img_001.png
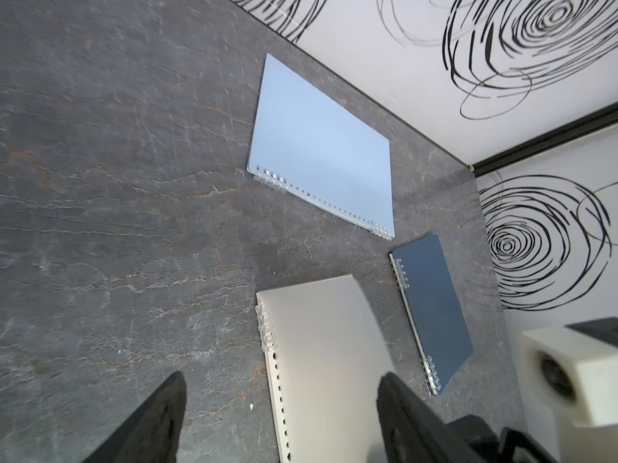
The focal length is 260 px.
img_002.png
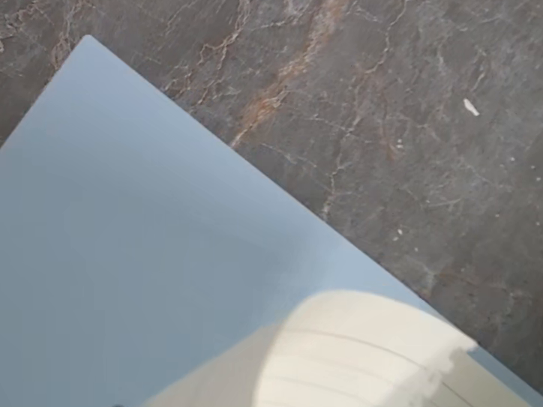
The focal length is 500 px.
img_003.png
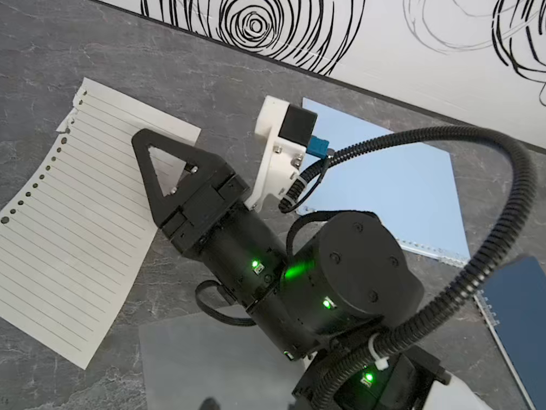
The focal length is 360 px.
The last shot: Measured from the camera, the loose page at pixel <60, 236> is 13.0 inches away.
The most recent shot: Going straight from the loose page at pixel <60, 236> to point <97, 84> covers 7.0 inches.
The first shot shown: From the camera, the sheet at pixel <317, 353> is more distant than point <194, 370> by 3.2 inches.
